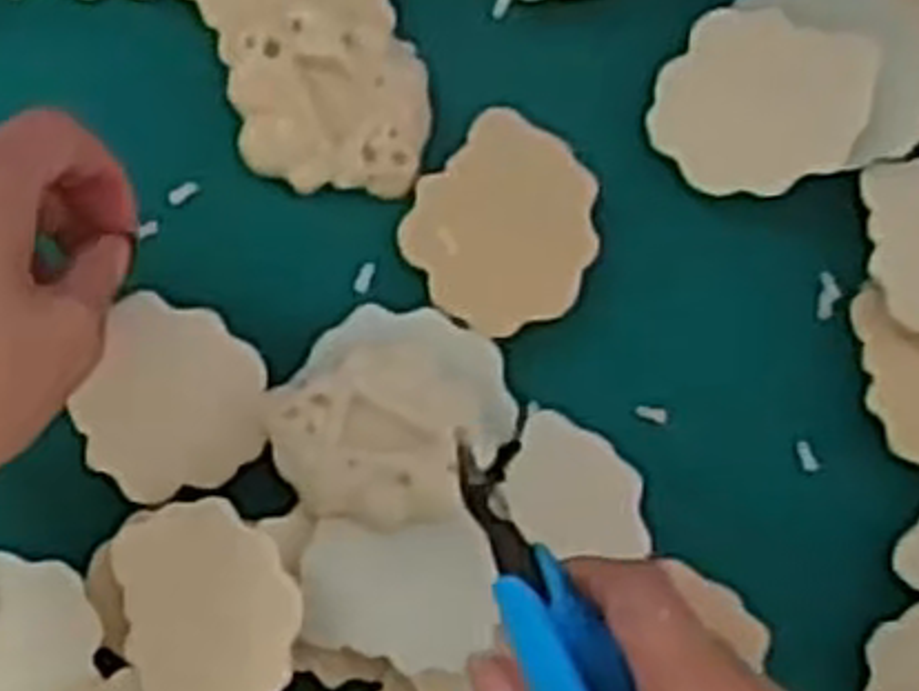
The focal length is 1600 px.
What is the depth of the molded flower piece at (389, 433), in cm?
48.3
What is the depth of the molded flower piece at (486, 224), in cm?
50.0
